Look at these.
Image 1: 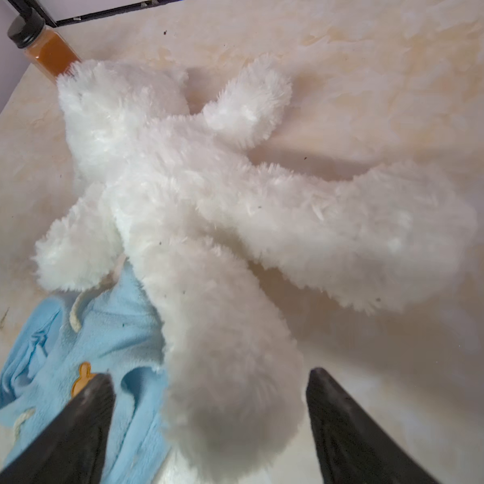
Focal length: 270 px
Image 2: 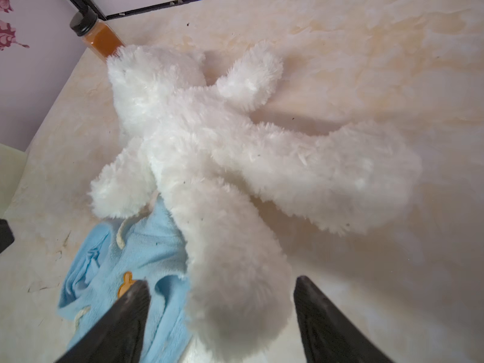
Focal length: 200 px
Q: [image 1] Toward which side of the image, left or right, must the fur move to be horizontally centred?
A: left
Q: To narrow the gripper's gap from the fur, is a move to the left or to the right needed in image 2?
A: right
